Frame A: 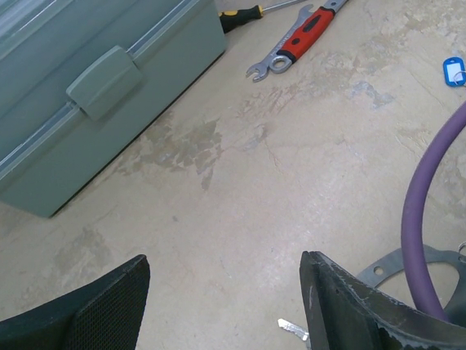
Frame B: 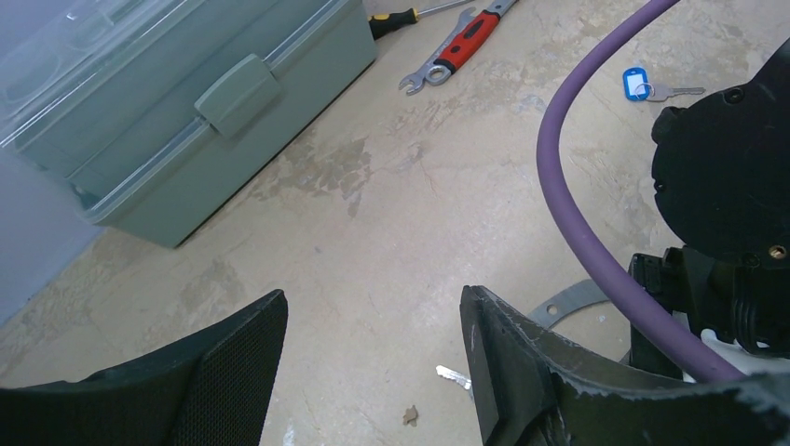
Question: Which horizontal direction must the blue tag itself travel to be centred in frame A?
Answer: Left

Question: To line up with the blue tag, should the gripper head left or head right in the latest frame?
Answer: Right

